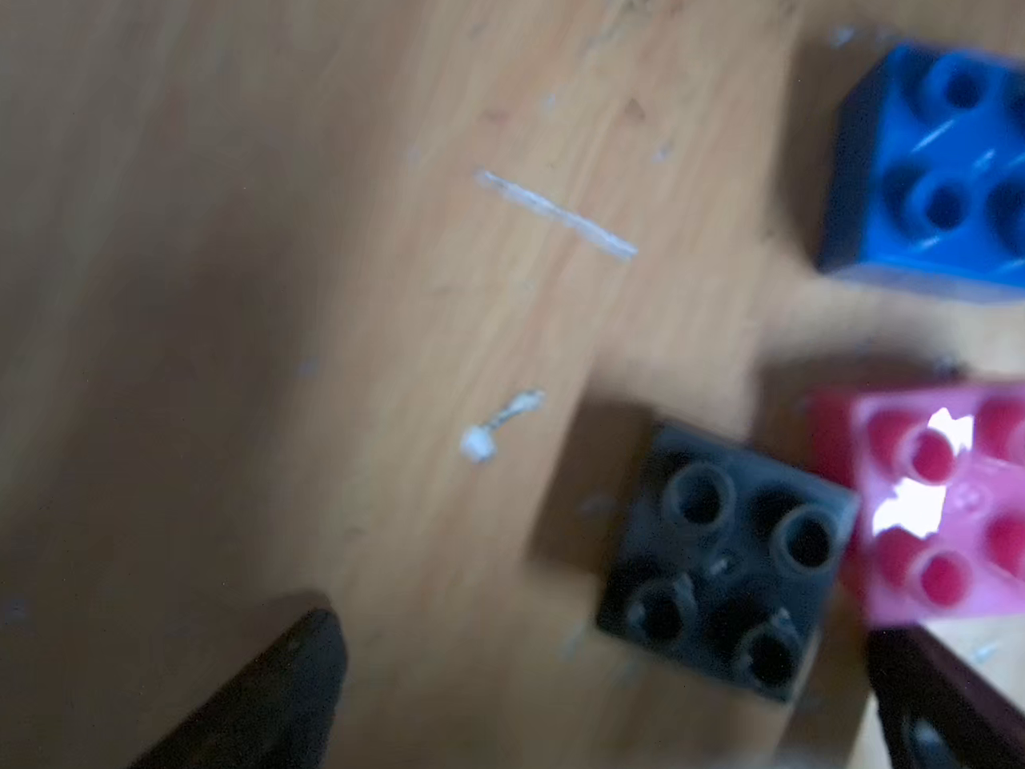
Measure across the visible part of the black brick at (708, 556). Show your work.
Physical size ≈ 3.1 cm
Edges: (621, 528), (831, 597)
Apparent size = √((831 − 621)² + (597 − 528)²) = 221 px
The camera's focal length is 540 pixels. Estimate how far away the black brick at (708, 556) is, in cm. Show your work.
Depth = focal length × physical size / apparent size = 540 × 3.1 / 221 = 7.6 cm
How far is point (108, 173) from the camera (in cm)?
9.8
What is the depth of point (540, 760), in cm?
9.5
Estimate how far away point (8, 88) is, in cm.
9.9
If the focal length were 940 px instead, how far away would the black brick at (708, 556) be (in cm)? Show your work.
Depth = focal length × physical size / apparent size = 940 × 3.1 / 221 = 13.2 cm
